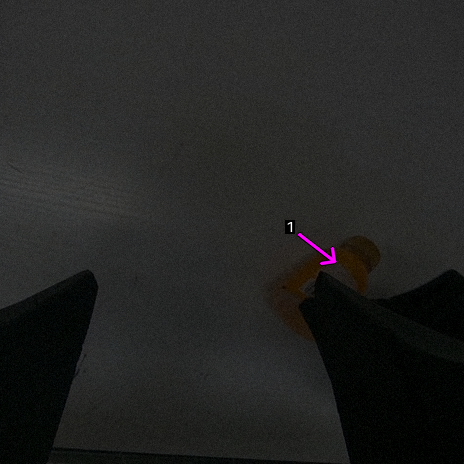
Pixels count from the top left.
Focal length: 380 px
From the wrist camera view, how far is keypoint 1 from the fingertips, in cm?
approx. 24.0 centimeters
